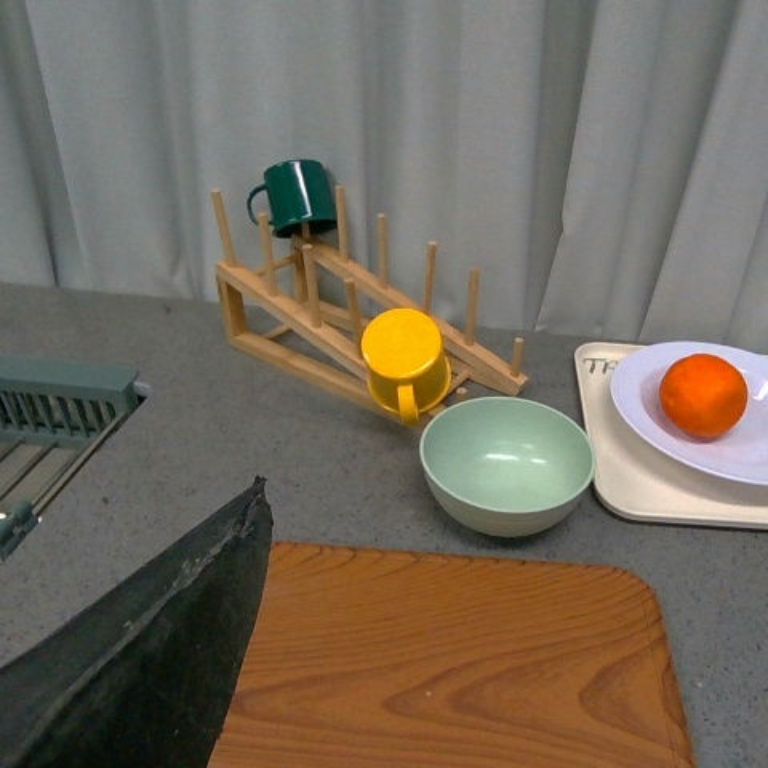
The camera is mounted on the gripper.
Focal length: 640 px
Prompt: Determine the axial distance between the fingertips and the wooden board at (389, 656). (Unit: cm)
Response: Approximately 18.0 centimeters.

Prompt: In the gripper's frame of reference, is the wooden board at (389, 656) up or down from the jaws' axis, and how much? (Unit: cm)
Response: Down: 27.0 centimeters.

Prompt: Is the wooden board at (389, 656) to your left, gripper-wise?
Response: Yes.

